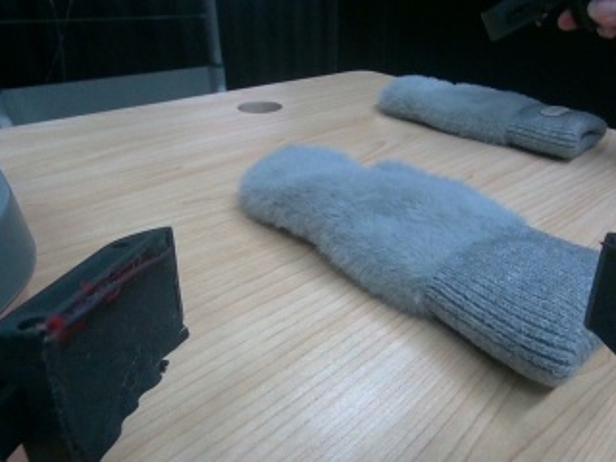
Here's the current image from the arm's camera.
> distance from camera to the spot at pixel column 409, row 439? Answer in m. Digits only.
0.135
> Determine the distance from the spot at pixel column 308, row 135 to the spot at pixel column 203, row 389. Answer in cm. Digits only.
28.5
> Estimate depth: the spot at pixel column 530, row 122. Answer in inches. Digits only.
13.6
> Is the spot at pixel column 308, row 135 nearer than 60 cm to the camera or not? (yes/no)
yes
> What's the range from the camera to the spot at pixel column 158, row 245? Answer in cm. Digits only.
8.1
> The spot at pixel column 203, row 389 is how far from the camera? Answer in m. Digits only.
0.155
